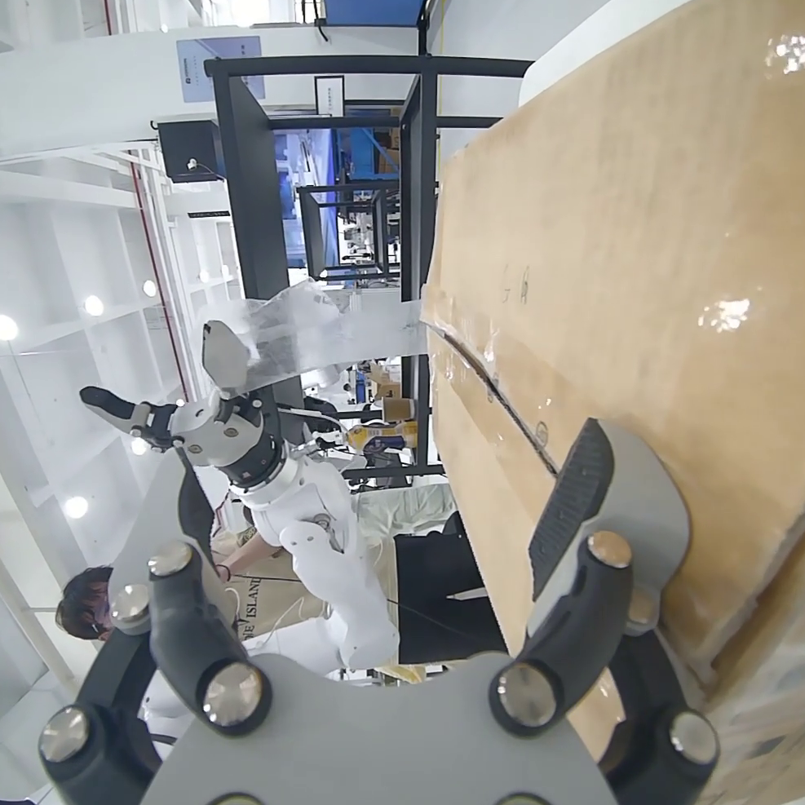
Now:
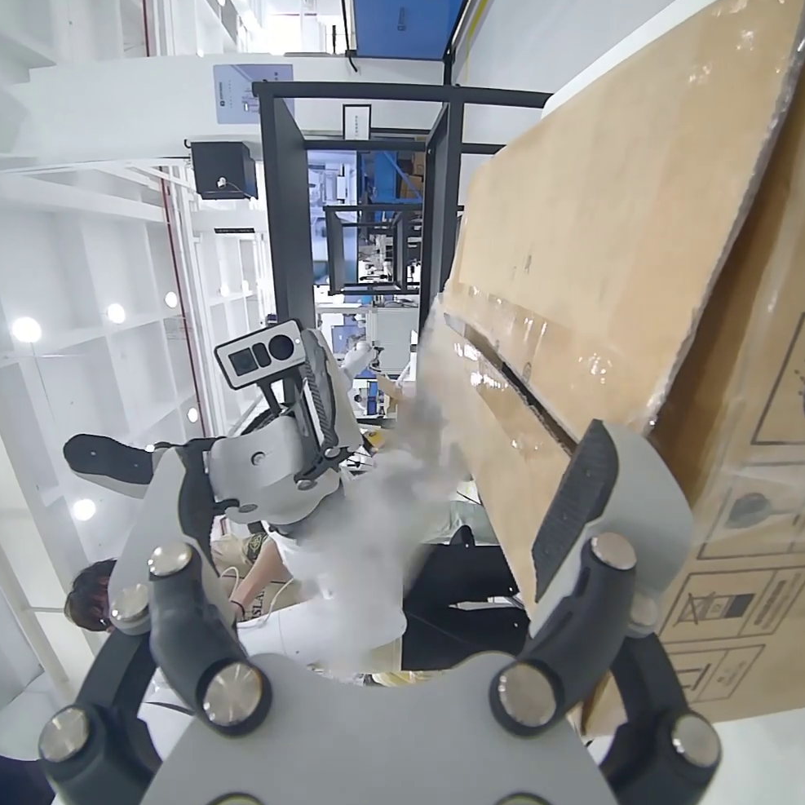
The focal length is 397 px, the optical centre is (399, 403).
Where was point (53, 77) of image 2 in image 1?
[11, 63]
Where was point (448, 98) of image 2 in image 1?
[421, 69]
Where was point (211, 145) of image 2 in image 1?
[179, 125]
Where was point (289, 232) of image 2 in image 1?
[256, 218]
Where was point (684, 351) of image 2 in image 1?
moved
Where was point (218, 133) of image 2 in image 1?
[185, 112]
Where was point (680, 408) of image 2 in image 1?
moved
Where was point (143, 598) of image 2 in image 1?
on the gripper
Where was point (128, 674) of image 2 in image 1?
on the gripper
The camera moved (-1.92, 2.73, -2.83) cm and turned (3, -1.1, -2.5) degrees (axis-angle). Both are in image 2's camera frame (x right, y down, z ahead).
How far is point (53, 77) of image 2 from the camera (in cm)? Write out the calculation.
In image 1: (11, 63)
Lens distortion: too large to triangulate
Estimated depth ≈ 275.1 cm
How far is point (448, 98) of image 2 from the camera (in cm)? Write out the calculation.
In image 1: (421, 69)
Lens distortion: too large to triangulate
Estimated depth ≈ 68.3 cm
